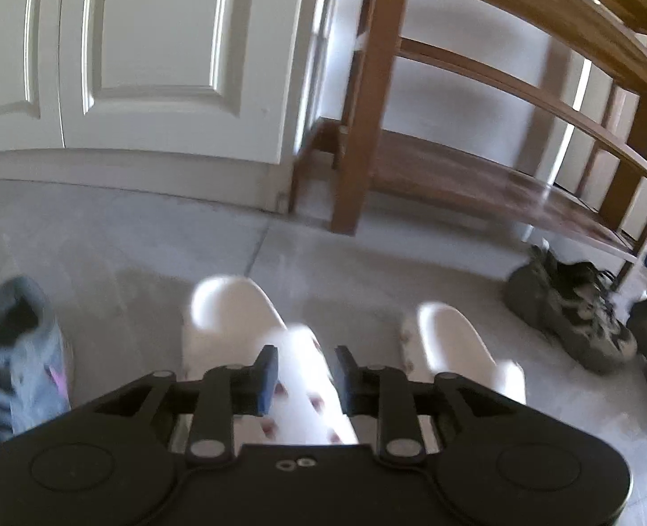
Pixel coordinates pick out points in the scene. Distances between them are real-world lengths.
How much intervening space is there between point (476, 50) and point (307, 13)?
505 millimetres

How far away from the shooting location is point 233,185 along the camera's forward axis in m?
0.473

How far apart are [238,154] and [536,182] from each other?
66.5cm

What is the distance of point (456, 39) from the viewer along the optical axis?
1.935ft

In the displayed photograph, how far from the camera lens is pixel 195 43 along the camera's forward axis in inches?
13.08

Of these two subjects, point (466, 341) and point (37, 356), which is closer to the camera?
point (37, 356)

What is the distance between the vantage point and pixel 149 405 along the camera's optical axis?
6.9 cm

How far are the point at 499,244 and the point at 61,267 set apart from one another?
692mm

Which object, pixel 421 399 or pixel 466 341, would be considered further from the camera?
pixel 466 341

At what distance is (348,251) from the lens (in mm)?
444

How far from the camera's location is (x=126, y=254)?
1.171 ft

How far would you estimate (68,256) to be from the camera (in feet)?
1.081

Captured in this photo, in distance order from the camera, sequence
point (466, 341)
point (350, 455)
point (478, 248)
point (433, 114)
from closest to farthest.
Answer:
1. point (350, 455)
2. point (466, 341)
3. point (478, 248)
4. point (433, 114)

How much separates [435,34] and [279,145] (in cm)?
51.1

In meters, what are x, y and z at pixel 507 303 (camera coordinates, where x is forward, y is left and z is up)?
(0.413, -0.258, -0.055)

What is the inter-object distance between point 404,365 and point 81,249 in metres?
0.409

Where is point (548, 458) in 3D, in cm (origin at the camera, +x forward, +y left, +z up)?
(4.7, -4.7, -3.9)

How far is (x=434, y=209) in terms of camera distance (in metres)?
0.616

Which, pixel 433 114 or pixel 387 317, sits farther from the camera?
pixel 433 114

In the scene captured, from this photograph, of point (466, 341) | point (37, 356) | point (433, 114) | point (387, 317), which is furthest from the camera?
point (433, 114)

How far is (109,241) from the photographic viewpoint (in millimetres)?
368

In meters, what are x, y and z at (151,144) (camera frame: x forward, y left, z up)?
(0.417, 0.248, 0.175)

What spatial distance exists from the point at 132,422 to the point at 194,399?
2.5 cm
